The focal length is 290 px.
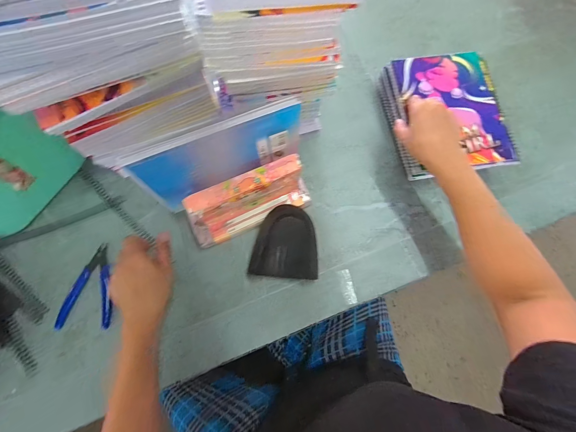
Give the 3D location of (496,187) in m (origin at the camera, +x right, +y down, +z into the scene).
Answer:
(0.361, -0.049, 0.498)

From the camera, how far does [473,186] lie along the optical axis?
35.7 centimetres

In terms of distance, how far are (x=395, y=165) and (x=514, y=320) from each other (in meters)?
0.273

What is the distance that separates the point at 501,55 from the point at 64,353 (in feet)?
3.035

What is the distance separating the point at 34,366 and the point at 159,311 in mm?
220

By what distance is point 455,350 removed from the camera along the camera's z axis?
1.260m

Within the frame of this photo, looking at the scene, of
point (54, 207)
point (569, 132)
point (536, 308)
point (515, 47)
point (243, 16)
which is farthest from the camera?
point (515, 47)

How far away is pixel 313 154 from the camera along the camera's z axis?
0.504 meters

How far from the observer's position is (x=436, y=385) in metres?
1.208

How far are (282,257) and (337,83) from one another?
1.110 ft

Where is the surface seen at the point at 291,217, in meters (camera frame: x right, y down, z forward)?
(0.005, 0.003, 0.434)

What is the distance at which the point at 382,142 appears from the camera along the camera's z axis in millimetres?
502

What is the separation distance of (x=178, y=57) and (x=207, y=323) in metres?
0.352

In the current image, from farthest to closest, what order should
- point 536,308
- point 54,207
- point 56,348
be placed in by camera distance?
point 54,207, point 56,348, point 536,308

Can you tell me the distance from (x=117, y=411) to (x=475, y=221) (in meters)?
0.483

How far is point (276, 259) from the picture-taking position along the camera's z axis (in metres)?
0.439

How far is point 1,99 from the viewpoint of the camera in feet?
0.904

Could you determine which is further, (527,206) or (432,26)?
(432,26)

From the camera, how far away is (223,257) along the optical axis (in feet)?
1.465

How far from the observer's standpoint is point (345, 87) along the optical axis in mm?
532

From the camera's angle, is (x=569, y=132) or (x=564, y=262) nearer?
(x=569, y=132)

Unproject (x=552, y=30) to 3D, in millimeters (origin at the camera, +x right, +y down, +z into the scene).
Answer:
(536, -376, 583)

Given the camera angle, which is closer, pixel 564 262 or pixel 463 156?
pixel 463 156
